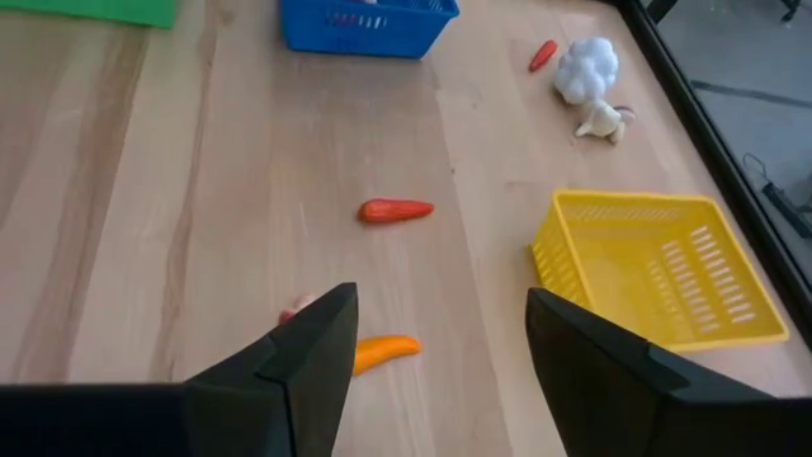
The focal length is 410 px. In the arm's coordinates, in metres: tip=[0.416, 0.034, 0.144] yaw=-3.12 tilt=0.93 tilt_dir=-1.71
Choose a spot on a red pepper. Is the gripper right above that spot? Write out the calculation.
Red pepper: pixel (396, 211)
Where the gripper would land: (369, 399)
Gap right in the picture: about 0.011 m
Gap up in the picture: about 0.124 m
Picture right, in the arm's axes = (cos(yaw), sin(yaw)) = (cos(-3.12), sin(-3.12)) = (-1.000, -0.022)
Picture up, in the arm's axes = (-sin(yaw), cos(yaw)) = (0.022, -1.000)
Move = gap right * picture right + gap up * picture up = 0.011 * (-1.000, -0.022) + 0.124 * (0.022, -1.000) = (-0.008, -0.124) m
Goal = tip + move = (0.416, 0.034) + (-0.008, -0.124) = (0.408, -0.090) m
Length of the move = sqrt((-0.008)^2 + (-0.124)^2) = 0.124 m
Lined up (within 0.02 m)? 0.124 >= 0.02, so no
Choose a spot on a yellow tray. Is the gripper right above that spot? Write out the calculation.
Yellow tray: pixel (654, 268)
Where the gripper would land: (369, 399)
Gap right in the picture: about 0.233 m
Gap up in the picture: about 0.112 m
Picture right, in the arm's axes = (cos(yaw), sin(yaw)) = (cos(-3.12), sin(-3.12)) = (-1.000, -0.022)
Picture up, in the arm's axes = (-sin(yaw), cos(yaw)) = (0.022, -1.000)
Move = gap right * picture right + gap up * picture up = 0.233 * (-1.000, -0.022) + 0.112 * (0.022, -1.000) = (-0.231, -0.117) m
Goal = tip + move = (0.416, 0.034) + (-0.231, -0.117) = (0.185, -0.083) m
Length of the move = sqrt((-0.231)^2 + (-0.117)^2) = 0.259 m
Lined up (within 0.02 m)? 0.259 >= 0.02, so no
